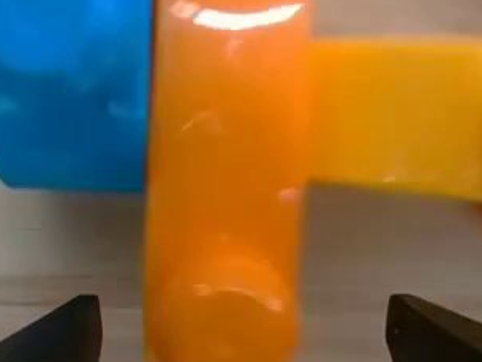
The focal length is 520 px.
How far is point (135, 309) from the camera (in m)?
0.143
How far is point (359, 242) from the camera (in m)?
0.142
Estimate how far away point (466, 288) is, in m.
0.145
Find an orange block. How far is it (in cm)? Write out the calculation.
Location: (222, 163)
Edges: (150, 164), (304, 171)
Size in the image = √((304 - 150)² + (171 - 164)²) = 154 px
Actual size ≈ 2.8 cm
Depth = focal length × actual size / size in the image = 520 × 2.8 / 154 = 9.5 cm
